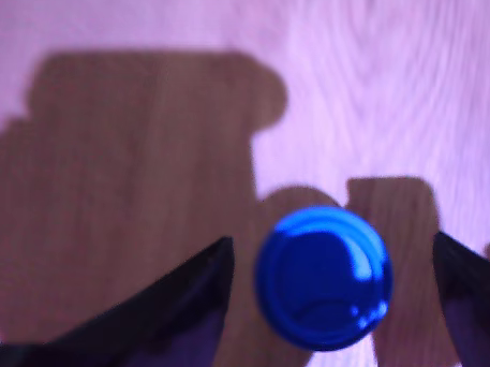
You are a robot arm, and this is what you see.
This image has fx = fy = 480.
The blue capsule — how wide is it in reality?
4 centimeters
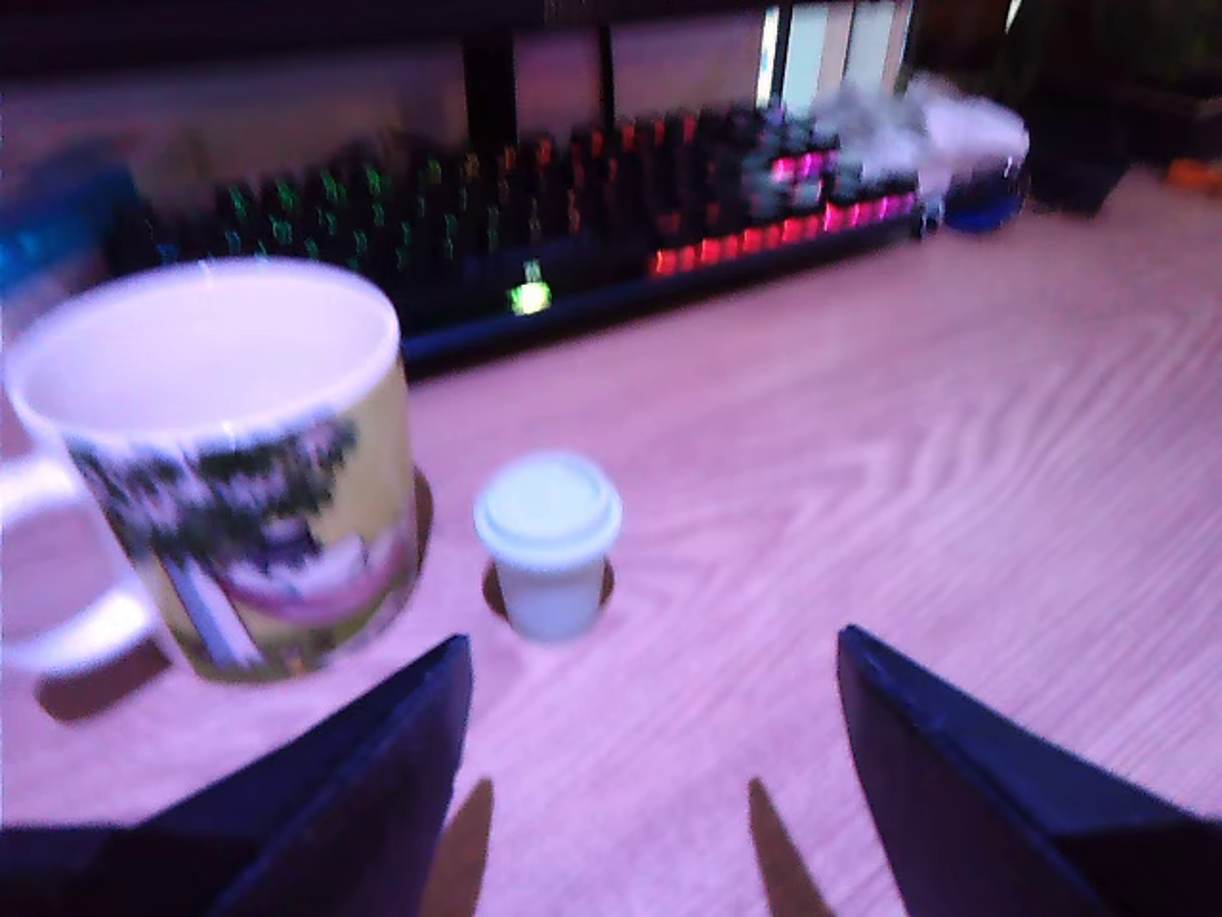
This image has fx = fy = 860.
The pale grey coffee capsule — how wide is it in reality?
4 centimeters
